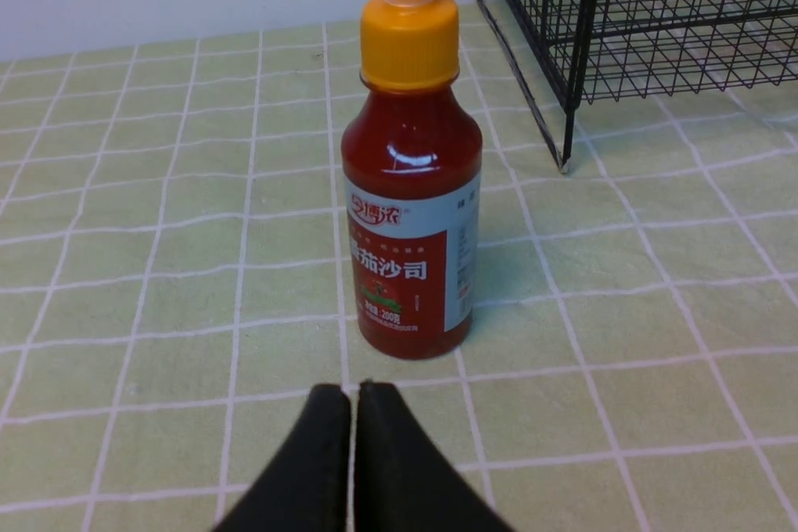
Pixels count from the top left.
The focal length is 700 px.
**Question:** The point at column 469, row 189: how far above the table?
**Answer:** It's 81 millimetres up.

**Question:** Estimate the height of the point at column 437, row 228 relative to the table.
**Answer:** Its height is 71 millimetres.

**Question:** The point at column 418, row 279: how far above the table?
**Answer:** It's 48 millimetres up.

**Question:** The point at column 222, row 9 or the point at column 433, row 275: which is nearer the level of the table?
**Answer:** It's the point at column 222, row 9.

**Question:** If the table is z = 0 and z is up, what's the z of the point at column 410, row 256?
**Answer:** It's 60 millimetres up.

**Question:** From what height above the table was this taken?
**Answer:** It's 232 millimetres up.

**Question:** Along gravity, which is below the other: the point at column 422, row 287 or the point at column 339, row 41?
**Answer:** It's the point at column 339, row 41.

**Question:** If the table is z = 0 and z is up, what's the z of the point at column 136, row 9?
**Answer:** Its height is 27 millimetres.

